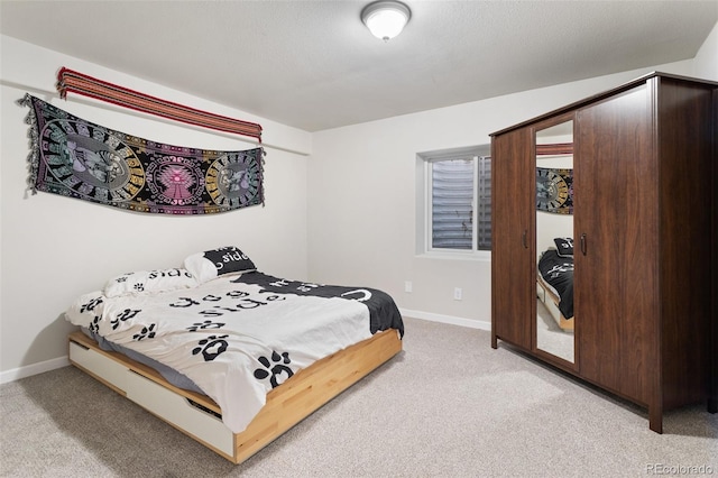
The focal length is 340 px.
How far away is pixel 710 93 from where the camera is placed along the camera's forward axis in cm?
191

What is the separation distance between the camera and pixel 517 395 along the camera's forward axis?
2.13 m

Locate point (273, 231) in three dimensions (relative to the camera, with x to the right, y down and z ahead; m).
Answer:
(-1.07, -0.09, 4.24)

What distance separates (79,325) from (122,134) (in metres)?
1.57

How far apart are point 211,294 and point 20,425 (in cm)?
122

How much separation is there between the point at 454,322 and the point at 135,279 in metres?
2.99

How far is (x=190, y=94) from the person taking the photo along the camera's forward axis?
328 cm

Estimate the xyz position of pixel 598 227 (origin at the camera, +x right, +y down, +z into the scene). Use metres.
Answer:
(1.45, -0.07, 2.05)

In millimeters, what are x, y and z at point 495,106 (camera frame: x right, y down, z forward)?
(1332, -1299, 3314)

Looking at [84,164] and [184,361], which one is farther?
[84,164]

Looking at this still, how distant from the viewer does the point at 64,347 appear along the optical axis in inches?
102

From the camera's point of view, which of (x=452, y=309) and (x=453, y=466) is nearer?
(x=453, y=466)

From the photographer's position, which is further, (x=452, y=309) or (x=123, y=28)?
(x=452, y=309)

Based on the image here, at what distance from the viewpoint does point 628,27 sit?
2.11 m

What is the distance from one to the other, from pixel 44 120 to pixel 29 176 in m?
0.42

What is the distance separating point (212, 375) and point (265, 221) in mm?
2778

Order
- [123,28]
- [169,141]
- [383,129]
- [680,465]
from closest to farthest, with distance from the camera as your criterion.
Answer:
[680,465] → [123,28] → [169,141] → [383,129]

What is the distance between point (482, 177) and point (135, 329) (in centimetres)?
334

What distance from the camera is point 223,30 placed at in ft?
7.14

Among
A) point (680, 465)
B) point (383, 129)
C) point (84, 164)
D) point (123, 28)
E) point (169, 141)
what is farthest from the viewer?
point (383, 129)

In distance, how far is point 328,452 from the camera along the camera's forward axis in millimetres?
1624

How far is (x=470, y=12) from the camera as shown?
77.5 inches

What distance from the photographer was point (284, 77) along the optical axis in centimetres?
288
